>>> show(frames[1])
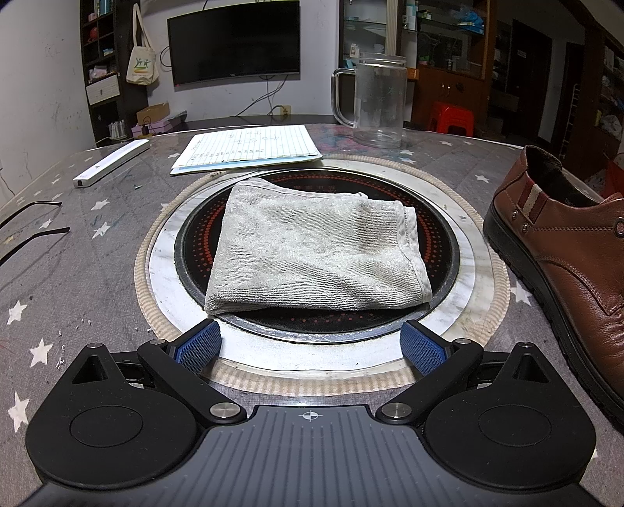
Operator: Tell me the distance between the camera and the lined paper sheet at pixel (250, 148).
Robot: 14.8 in
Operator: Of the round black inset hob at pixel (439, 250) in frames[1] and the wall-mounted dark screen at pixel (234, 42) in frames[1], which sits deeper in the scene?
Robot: the wall-mounted dark screen
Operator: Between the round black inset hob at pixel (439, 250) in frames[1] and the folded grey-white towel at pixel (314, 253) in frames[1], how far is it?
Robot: 4.0 in
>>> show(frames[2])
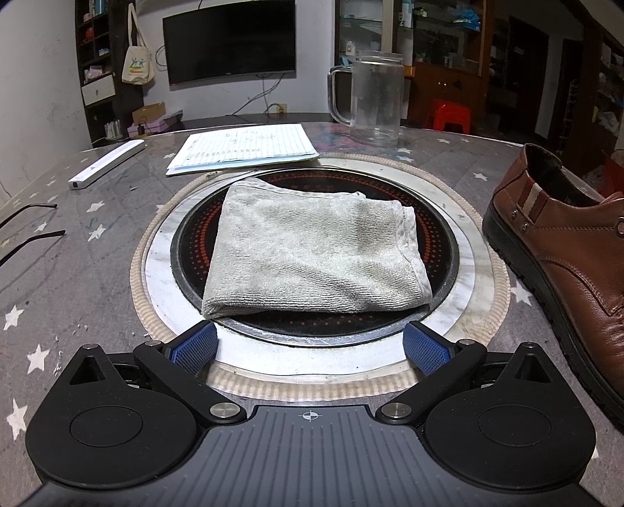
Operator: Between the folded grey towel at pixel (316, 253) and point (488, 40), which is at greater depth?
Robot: point (488, 40)
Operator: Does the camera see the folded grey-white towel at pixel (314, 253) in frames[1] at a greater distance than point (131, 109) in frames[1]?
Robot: no
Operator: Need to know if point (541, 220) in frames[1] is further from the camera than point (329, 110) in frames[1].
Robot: no
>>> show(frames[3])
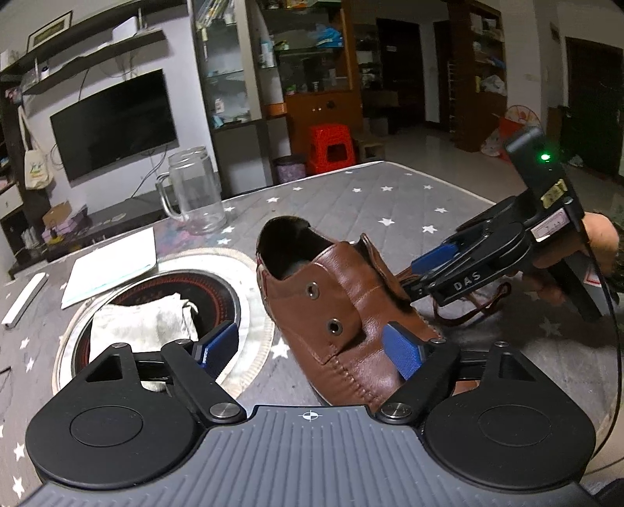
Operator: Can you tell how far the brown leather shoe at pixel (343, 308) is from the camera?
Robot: 7.2 in
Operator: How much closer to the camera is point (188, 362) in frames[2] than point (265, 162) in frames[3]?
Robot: 84.5 in
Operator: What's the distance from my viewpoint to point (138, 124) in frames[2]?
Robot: 71.5 in
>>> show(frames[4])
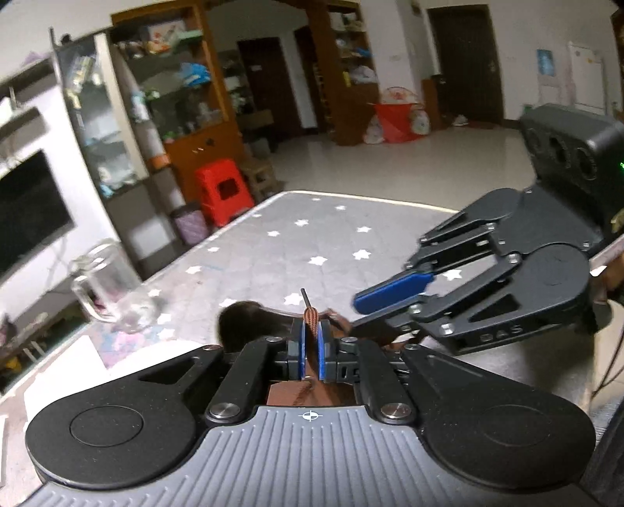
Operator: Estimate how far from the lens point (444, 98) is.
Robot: 138.5 in
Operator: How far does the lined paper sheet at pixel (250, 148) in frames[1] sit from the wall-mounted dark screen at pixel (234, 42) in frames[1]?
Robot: 80.3 in
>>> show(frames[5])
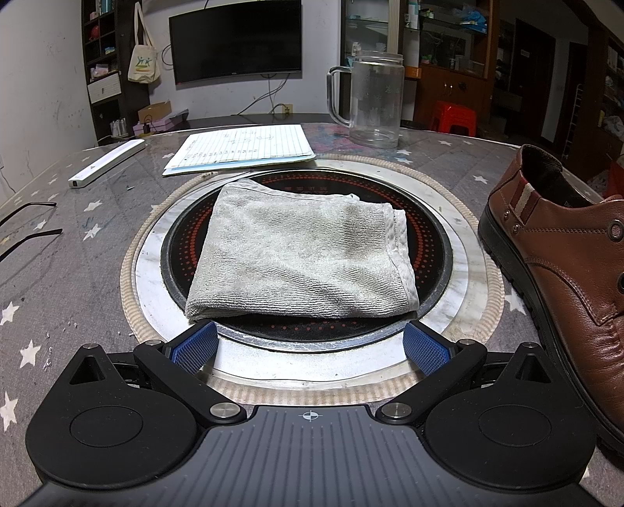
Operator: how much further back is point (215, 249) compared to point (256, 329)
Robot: 1.5 in
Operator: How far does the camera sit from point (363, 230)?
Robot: 7.7 in
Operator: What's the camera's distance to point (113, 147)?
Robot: 17.6 in
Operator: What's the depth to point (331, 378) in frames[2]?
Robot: 5.1 in
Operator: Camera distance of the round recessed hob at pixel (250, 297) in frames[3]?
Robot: 12.8 in
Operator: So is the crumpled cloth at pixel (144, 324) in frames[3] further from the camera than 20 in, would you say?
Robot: no
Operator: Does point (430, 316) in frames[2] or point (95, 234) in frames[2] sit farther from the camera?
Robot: point (95, 234) in frames[2]
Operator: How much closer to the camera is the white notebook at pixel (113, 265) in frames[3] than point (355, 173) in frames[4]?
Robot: 92.4 in
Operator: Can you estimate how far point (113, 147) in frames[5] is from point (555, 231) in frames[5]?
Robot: 25.7 in
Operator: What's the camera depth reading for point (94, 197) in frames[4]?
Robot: 67.4 in
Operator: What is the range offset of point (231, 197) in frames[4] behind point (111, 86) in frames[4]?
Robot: 35.7 in
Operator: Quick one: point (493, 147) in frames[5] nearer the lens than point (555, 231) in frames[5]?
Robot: no
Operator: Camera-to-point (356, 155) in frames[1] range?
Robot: 14.5 in
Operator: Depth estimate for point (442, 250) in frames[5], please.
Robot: 8.2 in
